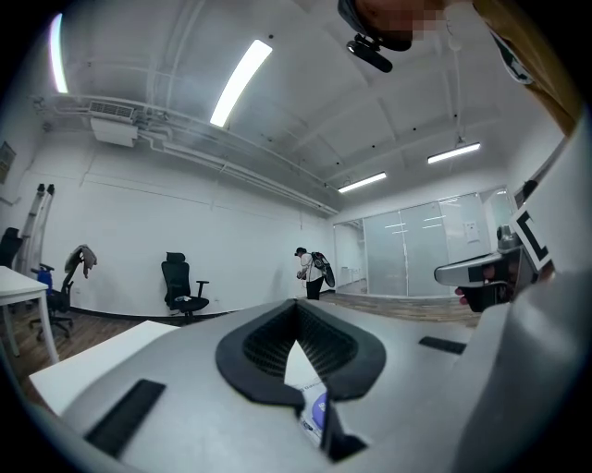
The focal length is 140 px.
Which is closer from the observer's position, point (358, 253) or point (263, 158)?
point (263, 158)

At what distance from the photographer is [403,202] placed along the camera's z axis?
3257mm

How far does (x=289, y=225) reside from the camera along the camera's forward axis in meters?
3.74

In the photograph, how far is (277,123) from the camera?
2360 mm

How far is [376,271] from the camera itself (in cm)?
358.1

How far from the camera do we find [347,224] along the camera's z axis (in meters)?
4.56

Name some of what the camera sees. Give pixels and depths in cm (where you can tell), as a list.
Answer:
- wet wipes pack (316, 412)
- office chair (186, 286): 179.3 cm

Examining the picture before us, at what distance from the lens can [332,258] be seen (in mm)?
4833

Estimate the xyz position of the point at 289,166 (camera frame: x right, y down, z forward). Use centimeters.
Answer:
(-10.1, -165.0, 321.0)

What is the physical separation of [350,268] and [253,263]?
305.4 centimetres

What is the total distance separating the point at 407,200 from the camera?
318.7 cm

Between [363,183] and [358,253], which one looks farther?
[358,253]

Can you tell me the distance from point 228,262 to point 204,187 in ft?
5.02

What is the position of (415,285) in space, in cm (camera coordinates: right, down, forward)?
(308.1, 131.9, 275.6)

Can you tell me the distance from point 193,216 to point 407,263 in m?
4.91

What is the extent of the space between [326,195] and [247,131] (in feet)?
10.68

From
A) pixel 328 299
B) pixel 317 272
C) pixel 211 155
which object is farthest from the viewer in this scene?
pixel 328 299

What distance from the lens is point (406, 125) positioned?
2080 millimetres
